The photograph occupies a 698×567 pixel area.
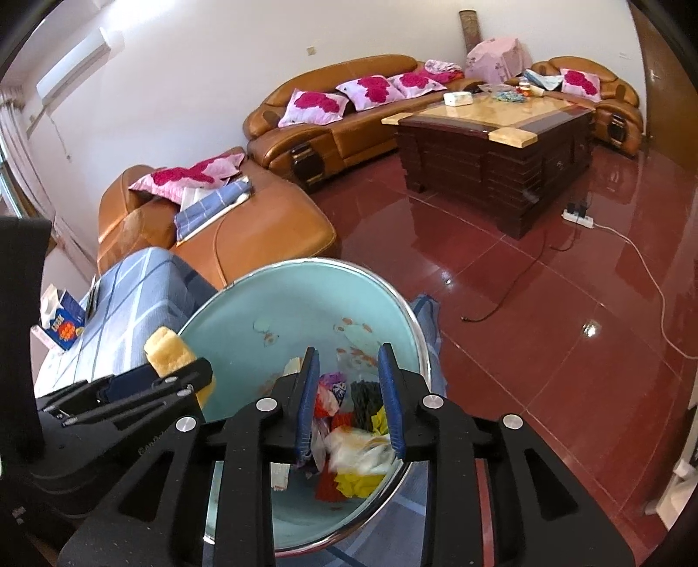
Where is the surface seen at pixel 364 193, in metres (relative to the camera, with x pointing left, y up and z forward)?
(-0.121, 0.574, 1.600)

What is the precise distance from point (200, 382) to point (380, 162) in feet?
6.65

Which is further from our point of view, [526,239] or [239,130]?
[239,130]

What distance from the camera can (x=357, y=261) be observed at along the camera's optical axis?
3.902ft

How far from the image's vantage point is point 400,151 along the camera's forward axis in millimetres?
1280

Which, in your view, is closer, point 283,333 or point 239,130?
point 283,333

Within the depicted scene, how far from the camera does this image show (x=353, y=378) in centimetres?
31.0

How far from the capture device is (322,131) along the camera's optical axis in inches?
62.72

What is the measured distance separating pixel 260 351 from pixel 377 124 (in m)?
1.92

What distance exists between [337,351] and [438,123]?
41.73 inches

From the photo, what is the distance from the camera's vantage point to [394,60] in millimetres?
2028

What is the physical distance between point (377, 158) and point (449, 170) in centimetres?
98.6

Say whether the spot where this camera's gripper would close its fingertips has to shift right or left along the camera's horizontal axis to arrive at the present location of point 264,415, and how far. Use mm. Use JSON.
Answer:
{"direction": "left", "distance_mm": 25}

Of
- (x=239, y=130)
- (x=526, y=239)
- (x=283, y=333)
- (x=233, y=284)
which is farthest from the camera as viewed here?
(x=239, y=130)

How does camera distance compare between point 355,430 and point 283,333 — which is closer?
point 355,430

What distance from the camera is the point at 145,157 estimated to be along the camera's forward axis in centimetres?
174.6

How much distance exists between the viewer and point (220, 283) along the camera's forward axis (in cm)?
72.8

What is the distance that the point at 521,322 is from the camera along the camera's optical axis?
0.73m

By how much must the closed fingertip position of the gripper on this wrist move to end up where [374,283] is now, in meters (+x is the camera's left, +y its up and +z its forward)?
(-0.018, 0.039, 0.053)

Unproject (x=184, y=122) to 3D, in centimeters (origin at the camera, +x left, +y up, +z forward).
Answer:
(145.6, 148.6, 178.5)

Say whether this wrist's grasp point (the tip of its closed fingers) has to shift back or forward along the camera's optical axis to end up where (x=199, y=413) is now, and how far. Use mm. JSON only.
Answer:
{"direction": "back", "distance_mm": 35}

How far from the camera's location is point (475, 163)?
91.9cm

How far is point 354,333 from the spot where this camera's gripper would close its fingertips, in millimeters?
141

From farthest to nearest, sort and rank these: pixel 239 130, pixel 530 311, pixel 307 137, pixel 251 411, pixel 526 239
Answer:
pixel 239 130 → pixel 307 137 → pixel 526 239 → pixel 530 311 → pixel 251 411

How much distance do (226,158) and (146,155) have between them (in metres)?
0.99

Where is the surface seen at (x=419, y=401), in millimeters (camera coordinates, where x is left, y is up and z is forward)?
(-23, -36, 78)

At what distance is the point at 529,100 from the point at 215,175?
79.45 inches
